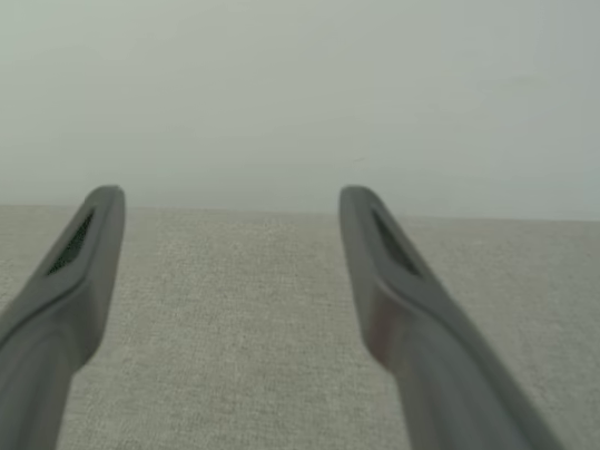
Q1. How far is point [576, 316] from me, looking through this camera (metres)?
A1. 0.360 metres.

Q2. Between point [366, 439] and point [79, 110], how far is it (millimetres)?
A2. 519 millimetres.

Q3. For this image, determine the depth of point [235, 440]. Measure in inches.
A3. 10.6 inches.

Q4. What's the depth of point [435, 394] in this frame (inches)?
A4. 3.0 inches.

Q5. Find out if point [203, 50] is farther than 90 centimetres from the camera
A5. Nope.

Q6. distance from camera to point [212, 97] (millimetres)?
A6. 611 millimetres.

